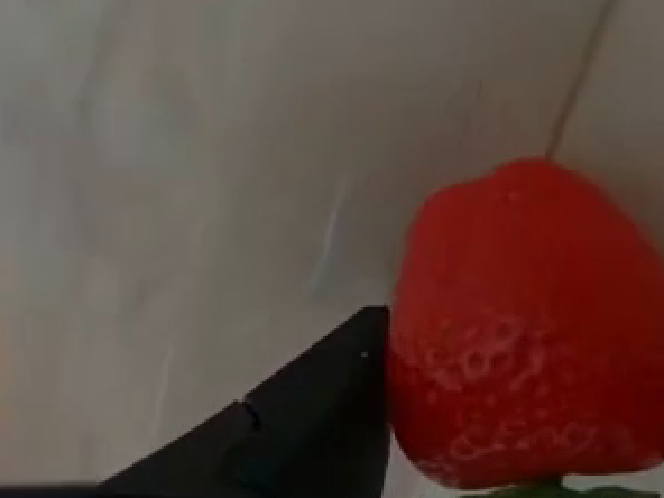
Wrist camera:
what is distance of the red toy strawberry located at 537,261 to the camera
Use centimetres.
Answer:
8.2 centimetres
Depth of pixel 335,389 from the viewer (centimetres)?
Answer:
7.9 centimetres
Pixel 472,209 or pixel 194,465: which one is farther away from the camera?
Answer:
Pixel 472,209
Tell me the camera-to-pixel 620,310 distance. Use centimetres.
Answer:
7.7 centimetres
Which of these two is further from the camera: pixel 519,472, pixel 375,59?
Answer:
Pixel 375,59
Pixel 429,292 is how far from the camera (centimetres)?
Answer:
8.7 centimetres
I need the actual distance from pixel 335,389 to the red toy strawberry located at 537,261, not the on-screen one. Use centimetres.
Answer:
2.7 centimetres
